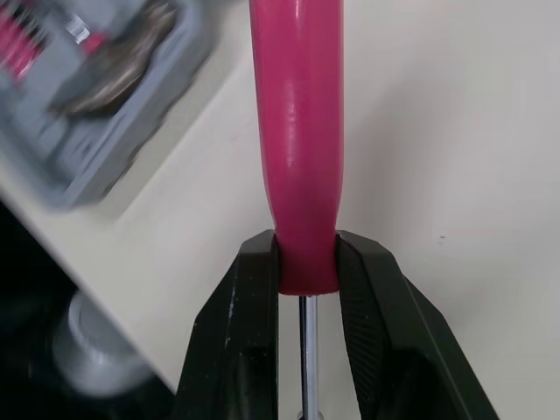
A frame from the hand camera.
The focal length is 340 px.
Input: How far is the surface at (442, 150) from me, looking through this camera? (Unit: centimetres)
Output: around 13.3 cm
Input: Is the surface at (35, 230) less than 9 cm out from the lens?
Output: no
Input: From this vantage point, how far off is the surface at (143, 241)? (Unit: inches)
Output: around 6.8 in
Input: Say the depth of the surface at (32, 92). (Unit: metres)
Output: around 0.158 m
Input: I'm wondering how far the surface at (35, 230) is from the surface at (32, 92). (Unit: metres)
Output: around 0.078 m
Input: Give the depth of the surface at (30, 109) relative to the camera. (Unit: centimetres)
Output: around 15.9 cm
